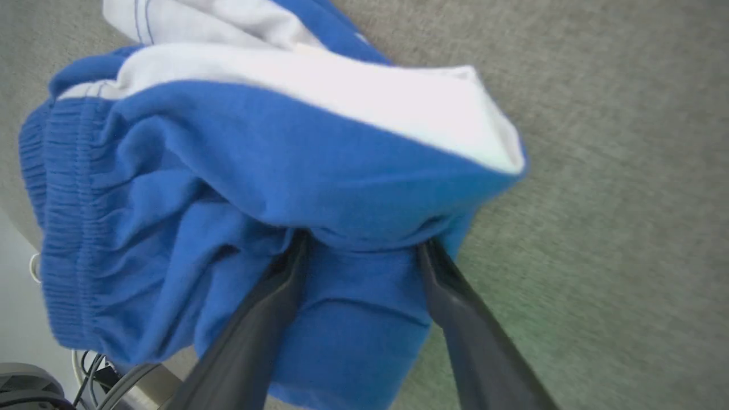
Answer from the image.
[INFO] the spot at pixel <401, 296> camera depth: 3.9 inches
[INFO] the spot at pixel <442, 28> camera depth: 3.7 inches
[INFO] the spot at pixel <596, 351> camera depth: 3.4 inches
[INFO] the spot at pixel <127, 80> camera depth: 3.6 inches
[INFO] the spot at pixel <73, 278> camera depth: 3.6 inches
